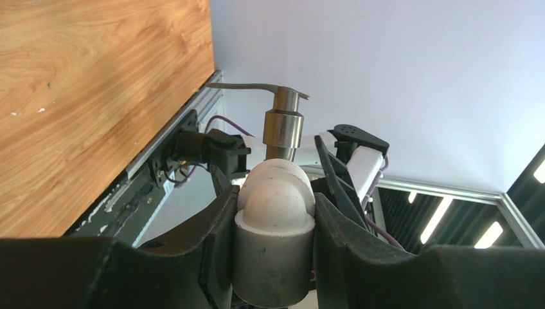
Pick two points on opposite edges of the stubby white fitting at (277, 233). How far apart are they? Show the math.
Physical span ≈ 3.0 cm
Edge pixels: (235, 232), (312, 234)
Span in the image = sqrt((312 - 235)^2 + (234 - 232)^2) = 77 px
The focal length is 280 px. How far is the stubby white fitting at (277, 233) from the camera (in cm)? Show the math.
Distance from the camera = focal length * physical span / span in the image = 280 * 3.0 / 77 = 10.9 cm
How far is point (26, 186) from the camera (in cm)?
26.5
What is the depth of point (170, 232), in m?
0.084
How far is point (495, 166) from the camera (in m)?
0.827
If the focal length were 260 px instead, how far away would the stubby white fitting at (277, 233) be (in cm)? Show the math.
Distance from the camera = focal length * physical span / span in the image = 260 * 3.0 / 77 = 10.1 cm
